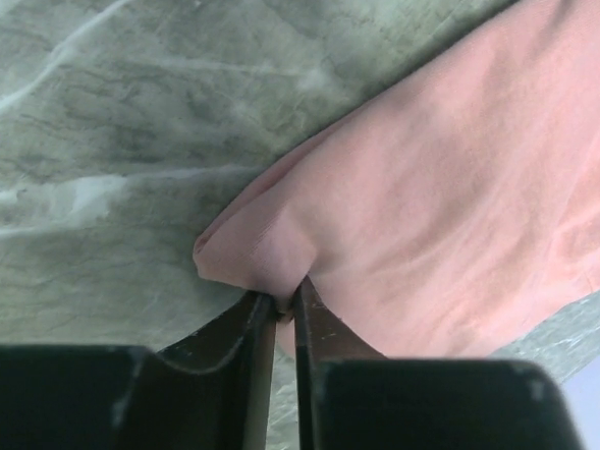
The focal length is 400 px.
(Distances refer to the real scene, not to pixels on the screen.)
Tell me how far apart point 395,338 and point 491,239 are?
0.065 metres

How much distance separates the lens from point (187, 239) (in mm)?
123

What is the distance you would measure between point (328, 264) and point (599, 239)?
174 mm

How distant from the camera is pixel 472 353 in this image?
0.241 meters

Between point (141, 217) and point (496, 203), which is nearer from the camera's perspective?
point (141, 217)

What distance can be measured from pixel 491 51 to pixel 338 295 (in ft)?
0.325

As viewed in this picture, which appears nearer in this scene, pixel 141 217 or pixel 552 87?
pixel 141 217

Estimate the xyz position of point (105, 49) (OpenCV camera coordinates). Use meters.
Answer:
(-0.041, -0.037, 0.085)

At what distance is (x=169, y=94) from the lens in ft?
0.315

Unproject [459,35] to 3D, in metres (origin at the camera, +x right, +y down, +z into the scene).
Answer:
(0.050, -0.059, 0.124)

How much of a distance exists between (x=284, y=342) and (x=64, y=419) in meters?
0.145

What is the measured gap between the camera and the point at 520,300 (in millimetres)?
220

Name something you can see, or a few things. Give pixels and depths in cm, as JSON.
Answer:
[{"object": "pink cloth", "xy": [283, 262], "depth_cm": 12.9}]

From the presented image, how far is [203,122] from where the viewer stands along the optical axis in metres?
0.104

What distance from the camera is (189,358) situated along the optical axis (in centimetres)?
7.0

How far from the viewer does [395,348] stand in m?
0.201

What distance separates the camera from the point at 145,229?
4.52 inches

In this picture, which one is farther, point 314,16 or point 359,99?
point 359,99
